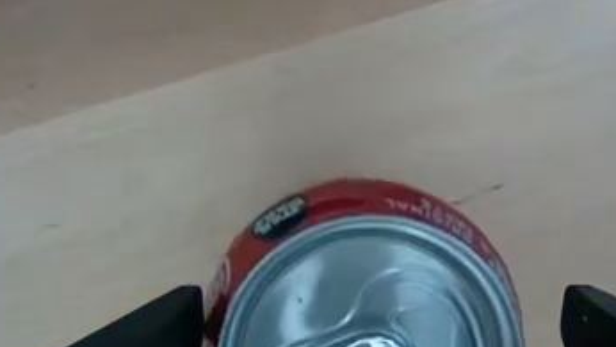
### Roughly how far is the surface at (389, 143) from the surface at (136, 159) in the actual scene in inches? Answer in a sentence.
Taking depth into account, the surface at (389, 143) and the surface at (136, 159) are 3.8 inches apart.

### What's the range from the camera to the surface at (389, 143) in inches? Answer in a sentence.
The z-distance from the camera to the surface at (389, 143) is 8.7 inches.

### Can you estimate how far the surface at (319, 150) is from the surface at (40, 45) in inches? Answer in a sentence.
In the real scene, the surface at (40, 45) and the surface at (319, 150) are separated by 4.4 inches, point to point.

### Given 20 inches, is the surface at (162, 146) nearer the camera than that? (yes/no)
yes

